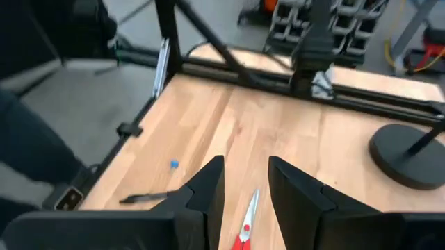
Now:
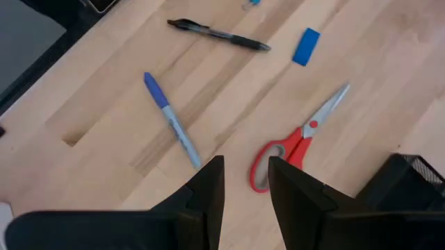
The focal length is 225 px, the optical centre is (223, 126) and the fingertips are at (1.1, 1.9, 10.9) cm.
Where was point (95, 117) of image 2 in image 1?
out of view
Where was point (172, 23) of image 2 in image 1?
[122, 202]
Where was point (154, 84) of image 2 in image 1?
out of view
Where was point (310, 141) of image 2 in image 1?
[250, 242]
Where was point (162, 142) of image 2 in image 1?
out of view
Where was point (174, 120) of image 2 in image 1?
out of view
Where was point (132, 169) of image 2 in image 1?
out of view
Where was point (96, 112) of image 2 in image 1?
out of view
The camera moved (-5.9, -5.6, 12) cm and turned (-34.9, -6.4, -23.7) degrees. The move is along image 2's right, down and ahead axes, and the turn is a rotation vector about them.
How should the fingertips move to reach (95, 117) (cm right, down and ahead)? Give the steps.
Same point in image 1: out of view, so can't triangulate
Estimated depth ≈ 28.9 cm
Right of the camera = (x - centre x) × depth / focal length = (95 - 223) × 28.9 / 225 = -16.4 cm
Down from the camera = (y - centre y) × depth / focal length = (117 - 126) × 28.9 / 225 = -1.2 cm
From the fingertips = (right, down, depth) - fingertips = (-16.4, -1.2, 28.9) - (1.1, 1.9, 10.9) = (-17.5, -3.1, 18.0) cm
Would closing now pinch that exact spot? no
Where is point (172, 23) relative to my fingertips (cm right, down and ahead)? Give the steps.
Same point in image 1: (122, 202)
Lens distortion: small, but the parallax is too slight for a reliable depth
Estimated depth ≈ 30.1 cm
Right of the camera = (x - centre x) × depth / focal length = (172 - 223) × 30.1 / 225 = -6.8 cm
Down from the camera = (y - centre y) × depth / focal length = (23 - 126) × 30.1 / 225 = -13.8 cm
From the fingertips = (right, down, depth) - fingertips = (-6.8, -13.8, 30.1) - (1.1, 1.9, 10.9) = (-7.9, -15.7, 19.2) cm
Would closing now pinch that exact spot? no
